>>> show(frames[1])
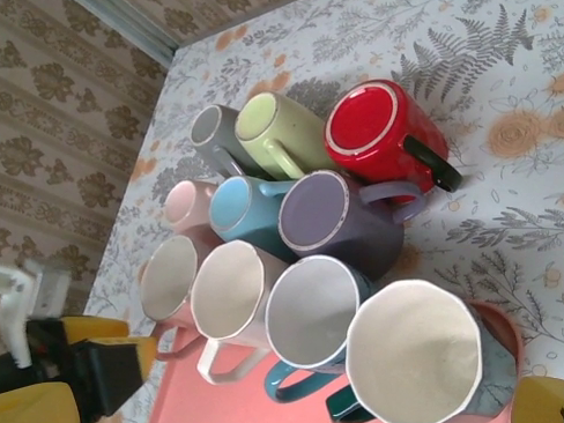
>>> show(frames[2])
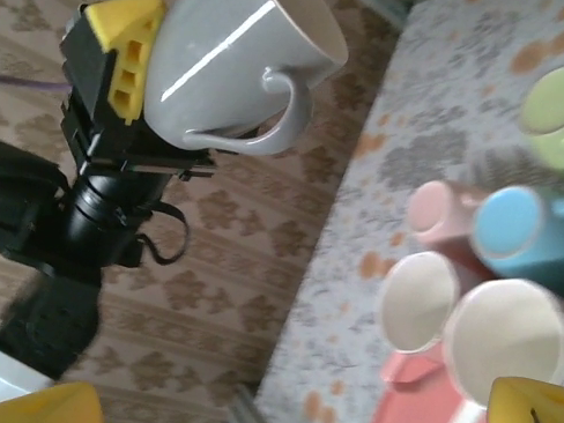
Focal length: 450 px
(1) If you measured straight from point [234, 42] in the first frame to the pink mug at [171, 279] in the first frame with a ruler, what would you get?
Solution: approx. 45.2 centimetres
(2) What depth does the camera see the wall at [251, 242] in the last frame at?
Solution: approx. 76.9 centimetres
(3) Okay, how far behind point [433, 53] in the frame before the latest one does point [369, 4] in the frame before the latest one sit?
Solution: approx. 9.5 centimetres
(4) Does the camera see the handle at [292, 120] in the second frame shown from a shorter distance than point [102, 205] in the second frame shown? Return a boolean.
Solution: true
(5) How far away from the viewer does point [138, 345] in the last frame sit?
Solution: approx. 70.8 centimetres
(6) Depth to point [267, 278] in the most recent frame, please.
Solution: approx. 78.8 centimetres
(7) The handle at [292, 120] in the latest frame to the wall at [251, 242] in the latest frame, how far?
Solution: approx. 58.0 centimetres
